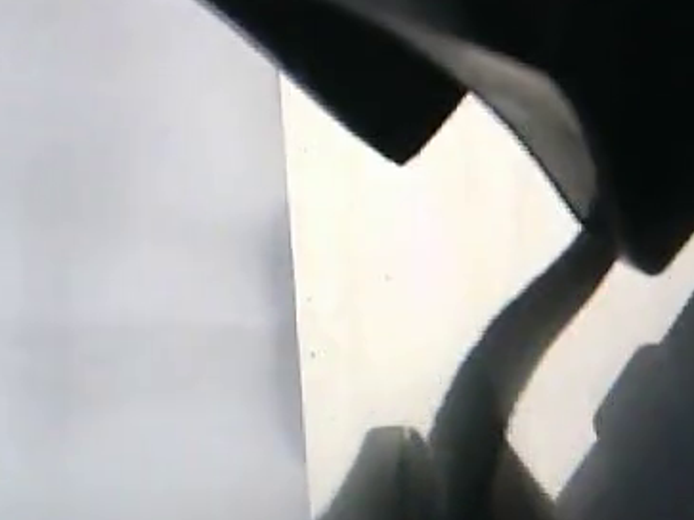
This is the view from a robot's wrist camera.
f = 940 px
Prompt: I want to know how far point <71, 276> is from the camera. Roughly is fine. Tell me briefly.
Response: In this image, the depth of point <71, 276> is roughly 0.41 metres.

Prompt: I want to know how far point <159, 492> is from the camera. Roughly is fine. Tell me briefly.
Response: In this image, the depth of point <159, 492> is roughly 0.42 metres.

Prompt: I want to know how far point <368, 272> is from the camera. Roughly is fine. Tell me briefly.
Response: In this image, the depth of point <368, 272> is roughly 0.39 metres.

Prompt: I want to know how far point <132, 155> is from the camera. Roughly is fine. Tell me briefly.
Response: In this image, the depth of point <132, 155> is roughly 0.44 metres.

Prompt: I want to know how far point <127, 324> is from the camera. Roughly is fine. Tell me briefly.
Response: In this image, the depth of point <127, 324> is roughly 0.42 metres.

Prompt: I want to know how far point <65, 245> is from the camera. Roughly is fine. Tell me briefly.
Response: In this image, the depth of point <65, 245> is roughly 0.41 metres.

